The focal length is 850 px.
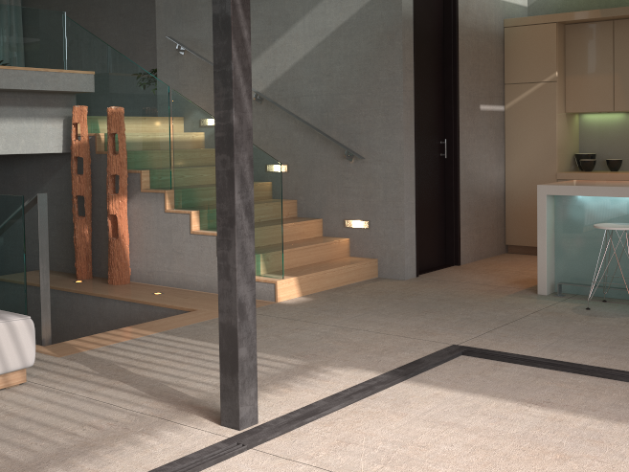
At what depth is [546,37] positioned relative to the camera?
8.75m

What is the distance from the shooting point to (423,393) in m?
4.46

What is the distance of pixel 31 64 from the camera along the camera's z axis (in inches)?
304

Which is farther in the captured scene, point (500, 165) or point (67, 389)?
point (500, 165)

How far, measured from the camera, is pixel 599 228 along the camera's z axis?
620cm

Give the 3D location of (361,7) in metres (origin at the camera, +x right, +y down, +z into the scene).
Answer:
(0.44, -2.13, 7.72)

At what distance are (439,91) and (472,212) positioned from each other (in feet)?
4.28

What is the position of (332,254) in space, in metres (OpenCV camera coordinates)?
(0.17, 0.17, 7.89)

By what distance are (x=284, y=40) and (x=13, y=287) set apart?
3987 mm

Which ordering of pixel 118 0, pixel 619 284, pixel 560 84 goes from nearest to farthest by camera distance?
pixel 619 284 < pixel 560 84 < pixel 118 0

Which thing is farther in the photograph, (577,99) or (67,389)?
(577,99)

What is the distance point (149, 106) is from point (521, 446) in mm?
5119

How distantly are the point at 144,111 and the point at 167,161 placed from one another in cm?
54

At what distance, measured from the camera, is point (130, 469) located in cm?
350

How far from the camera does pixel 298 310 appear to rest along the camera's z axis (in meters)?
6.50

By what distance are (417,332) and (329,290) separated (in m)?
1.71

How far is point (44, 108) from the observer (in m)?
7.97

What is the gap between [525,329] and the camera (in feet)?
18.8

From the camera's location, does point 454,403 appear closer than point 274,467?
No

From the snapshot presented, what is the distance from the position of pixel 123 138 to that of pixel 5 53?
128 centimetres

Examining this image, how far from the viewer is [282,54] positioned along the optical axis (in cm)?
838

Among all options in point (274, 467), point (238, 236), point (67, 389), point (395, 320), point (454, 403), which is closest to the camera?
point (274, 467)

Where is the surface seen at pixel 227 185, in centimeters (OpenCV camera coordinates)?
(-39, -23, 381)
